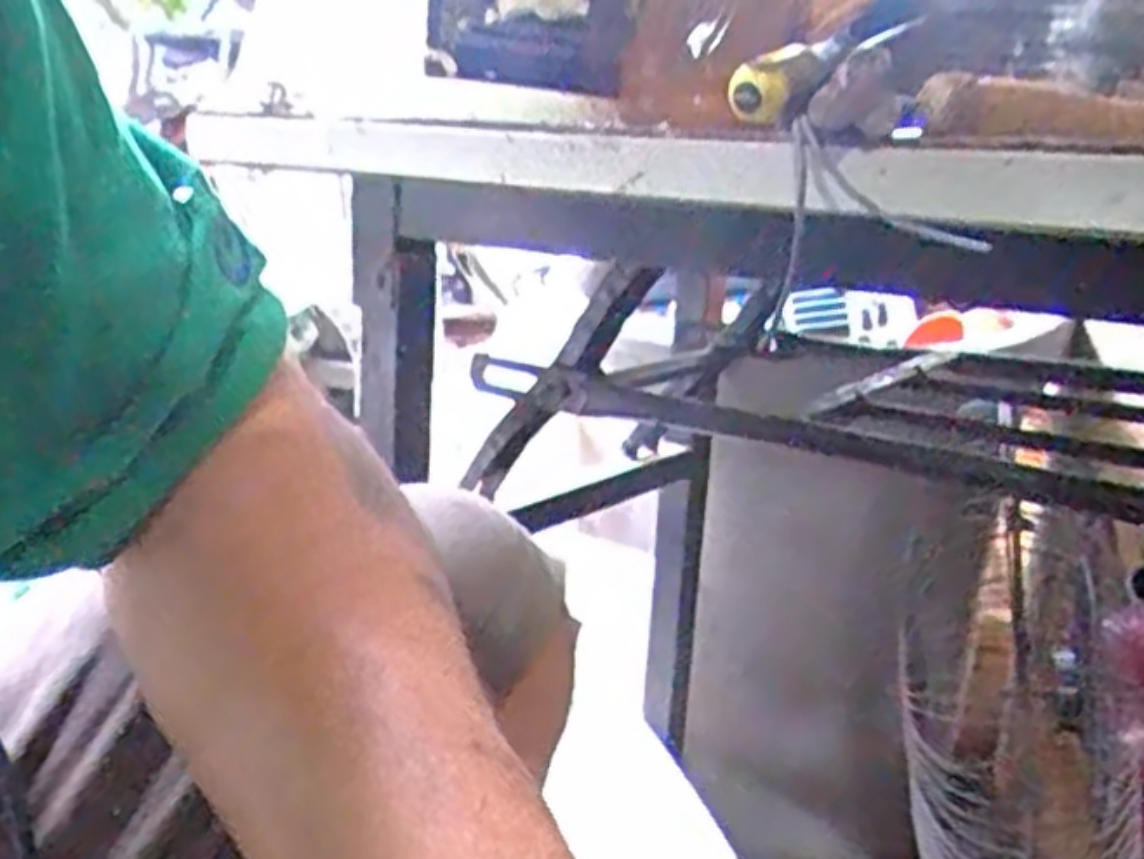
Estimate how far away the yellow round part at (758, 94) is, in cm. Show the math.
Edges: (726, 94), (790, 94)
Actual size ≈ 2.6 cm
Size in pixels = 790 - 726 = 64 px
Focal length ≈ 1100 px
Depth = focal length × actual size / size in pixels = 1100 × 2.6 / 64 = 44.7 cm
